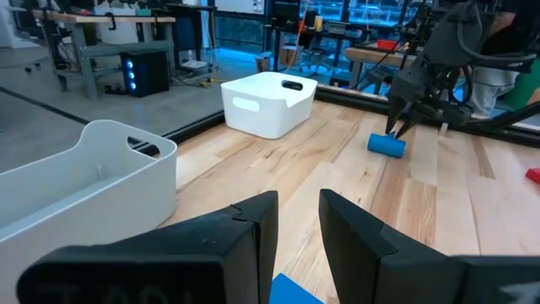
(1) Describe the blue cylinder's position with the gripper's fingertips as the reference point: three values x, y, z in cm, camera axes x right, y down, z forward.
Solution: (18.8, -3.7, 37.8)
